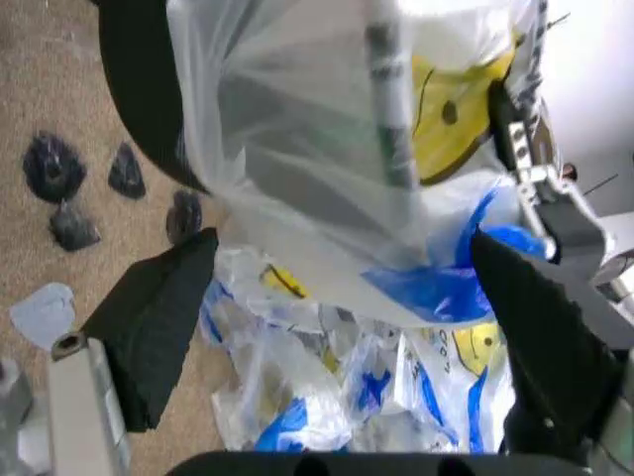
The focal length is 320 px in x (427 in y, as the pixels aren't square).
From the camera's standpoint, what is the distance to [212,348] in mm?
536

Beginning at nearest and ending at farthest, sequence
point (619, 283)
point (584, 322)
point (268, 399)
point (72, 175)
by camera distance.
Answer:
point (584, 322), point (619, 283), point (72, 175), point (268, 399)

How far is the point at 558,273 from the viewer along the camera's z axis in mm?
89

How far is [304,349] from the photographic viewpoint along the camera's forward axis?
1.815ft

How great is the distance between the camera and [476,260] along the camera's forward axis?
0.117 metres

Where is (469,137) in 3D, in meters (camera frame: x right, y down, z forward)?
(0.116, -0.057, 0.240)

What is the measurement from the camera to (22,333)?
1.064ft

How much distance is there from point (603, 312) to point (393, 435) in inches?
26.57

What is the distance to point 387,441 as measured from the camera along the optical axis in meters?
0.667

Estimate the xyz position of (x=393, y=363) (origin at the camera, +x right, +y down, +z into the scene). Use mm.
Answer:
(162, 190, 655)

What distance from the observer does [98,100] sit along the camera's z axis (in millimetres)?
417

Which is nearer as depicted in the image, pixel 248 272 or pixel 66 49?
pixel 66 49

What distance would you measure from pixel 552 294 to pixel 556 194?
0.152m

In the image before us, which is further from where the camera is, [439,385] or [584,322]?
[439,385]

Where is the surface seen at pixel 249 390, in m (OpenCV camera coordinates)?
(-0.106, 0.183, 0.518)

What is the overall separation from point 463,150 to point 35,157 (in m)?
0.433

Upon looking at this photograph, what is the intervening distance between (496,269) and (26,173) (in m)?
0.442

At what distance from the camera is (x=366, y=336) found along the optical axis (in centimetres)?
65.0

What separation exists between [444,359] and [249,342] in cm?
38.5

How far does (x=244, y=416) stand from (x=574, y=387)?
19.77 inches

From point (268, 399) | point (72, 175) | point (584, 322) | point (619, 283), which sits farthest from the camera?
point (268, 399)

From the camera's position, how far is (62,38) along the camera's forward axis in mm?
388

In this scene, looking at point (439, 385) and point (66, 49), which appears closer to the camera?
point (66, 49)
